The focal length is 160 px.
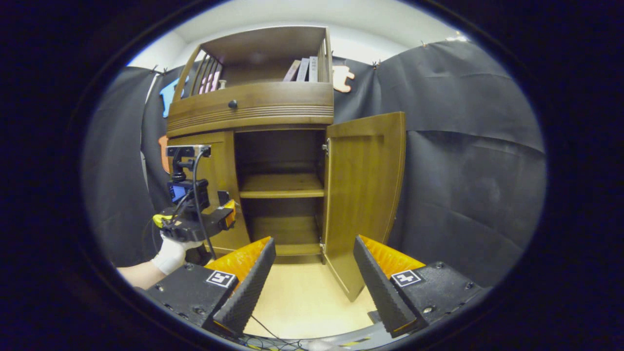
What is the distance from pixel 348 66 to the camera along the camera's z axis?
3.022 feet

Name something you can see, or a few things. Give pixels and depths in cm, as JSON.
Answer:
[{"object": "double-door shoe cabinet", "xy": [253, 112], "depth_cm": 37.4}]

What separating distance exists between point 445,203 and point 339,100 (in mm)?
983

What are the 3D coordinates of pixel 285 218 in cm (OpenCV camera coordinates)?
(-14.5, 23.6, 78.9)

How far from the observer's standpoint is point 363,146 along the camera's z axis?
25.6cm

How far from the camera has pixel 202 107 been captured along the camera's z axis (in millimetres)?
334

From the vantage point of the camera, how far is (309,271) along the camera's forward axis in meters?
0.521

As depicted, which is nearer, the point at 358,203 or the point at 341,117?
the point at 358,203

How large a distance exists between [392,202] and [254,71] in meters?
0.932

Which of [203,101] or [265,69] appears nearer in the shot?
[203,101]

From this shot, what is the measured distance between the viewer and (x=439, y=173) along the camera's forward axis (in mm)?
605

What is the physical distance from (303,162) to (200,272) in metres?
0.762

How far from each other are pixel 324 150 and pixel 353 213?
24.3 cm

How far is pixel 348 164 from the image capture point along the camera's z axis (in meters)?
0.325

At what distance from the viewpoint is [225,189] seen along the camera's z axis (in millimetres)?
421

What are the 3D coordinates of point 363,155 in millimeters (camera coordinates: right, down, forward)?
(89, -48, 260)

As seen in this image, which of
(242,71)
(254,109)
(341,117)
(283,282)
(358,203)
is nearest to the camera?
(358,203)

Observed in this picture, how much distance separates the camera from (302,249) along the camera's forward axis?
546mm
